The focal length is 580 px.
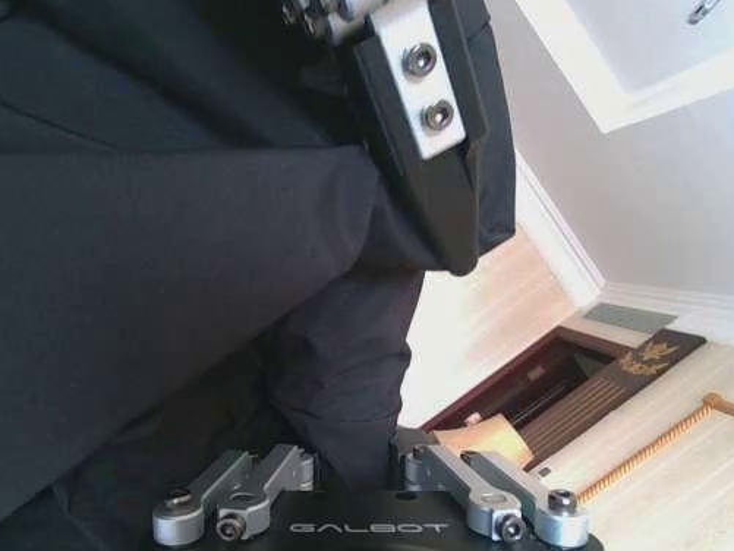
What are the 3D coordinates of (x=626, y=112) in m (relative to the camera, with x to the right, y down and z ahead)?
(1.140, -0.719, 2.663)

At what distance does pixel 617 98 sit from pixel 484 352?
173.3 cm

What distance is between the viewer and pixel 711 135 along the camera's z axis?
222.4 centimetres

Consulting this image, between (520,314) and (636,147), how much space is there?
4.771ft

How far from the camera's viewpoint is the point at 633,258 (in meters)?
3.338

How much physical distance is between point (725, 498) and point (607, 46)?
1.856 metres

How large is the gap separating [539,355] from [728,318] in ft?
3.892

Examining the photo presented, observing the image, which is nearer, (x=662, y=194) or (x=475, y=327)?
(x=662, y=194)

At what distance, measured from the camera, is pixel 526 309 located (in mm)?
3840

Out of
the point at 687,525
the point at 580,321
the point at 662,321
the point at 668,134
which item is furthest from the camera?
the point at 580,321

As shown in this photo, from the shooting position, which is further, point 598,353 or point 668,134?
point 598,353

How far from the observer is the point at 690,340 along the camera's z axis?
2.720 m

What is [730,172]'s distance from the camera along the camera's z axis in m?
2.266

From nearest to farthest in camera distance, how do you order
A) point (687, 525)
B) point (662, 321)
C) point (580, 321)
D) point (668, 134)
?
1. point (687, 525)
2. point (668, 134)
3. point (662, 321)
4. point (580, 321)

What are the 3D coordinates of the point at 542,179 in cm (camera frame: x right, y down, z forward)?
(108.5, -59.2, 369.4)

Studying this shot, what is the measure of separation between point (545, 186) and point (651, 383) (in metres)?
1.497

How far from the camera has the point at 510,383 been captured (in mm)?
3717

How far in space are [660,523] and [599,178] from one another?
5.883ft

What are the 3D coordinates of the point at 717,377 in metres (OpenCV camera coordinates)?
(1.420, 0.418, 2.412)

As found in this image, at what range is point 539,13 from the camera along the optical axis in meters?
2.702

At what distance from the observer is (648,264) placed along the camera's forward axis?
10.648 feet

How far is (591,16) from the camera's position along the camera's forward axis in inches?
101.17
